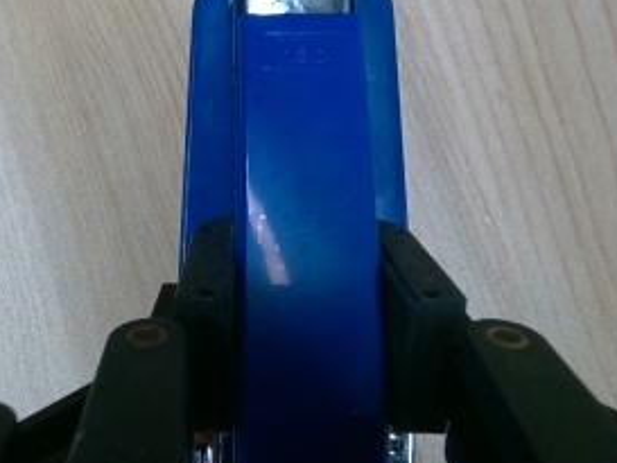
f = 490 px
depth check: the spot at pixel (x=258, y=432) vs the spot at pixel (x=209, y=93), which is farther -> the spot at pixel (x=209, y=93)
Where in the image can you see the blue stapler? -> (x=303, y=159)
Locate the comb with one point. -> no comb in this image
